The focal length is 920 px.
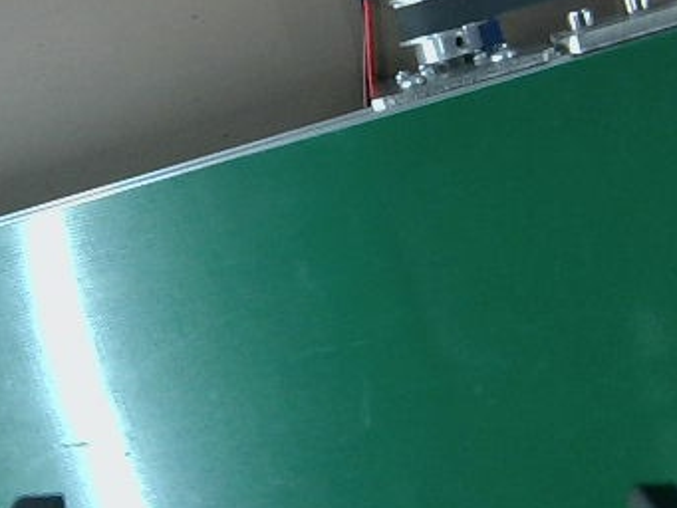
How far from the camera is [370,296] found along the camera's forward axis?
0.254 meters

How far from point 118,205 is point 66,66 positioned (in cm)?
8.4

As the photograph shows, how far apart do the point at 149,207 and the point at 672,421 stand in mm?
152

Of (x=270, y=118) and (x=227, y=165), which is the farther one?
(x=270, y=118)

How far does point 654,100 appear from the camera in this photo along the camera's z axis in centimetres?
23.6

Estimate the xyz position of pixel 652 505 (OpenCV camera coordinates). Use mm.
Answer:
(46, 37, 144)

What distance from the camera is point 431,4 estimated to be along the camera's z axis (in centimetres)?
25.8

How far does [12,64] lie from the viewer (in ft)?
1.019

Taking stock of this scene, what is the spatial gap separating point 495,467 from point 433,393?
2.6cm

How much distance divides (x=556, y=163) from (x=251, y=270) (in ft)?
0.284

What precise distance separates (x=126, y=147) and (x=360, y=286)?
0.112 meters

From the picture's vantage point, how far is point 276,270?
0.254 meters

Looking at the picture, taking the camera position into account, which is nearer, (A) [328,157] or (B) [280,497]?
(A) [328,157]

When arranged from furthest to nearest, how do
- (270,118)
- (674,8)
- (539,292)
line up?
1. (270,118)
2. (539,292)
3. (674,8)

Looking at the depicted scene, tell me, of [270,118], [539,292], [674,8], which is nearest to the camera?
[674,8]

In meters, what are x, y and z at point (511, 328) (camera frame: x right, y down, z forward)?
(0.046, 0.020, 0.254)

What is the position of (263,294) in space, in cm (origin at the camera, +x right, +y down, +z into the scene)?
(-2.1, 1.1, 25.6)

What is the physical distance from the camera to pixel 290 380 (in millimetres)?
261

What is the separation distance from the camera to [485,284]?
25.1 centimetres

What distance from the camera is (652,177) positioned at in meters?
0.242

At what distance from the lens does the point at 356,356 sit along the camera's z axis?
0.847ft

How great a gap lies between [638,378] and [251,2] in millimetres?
166
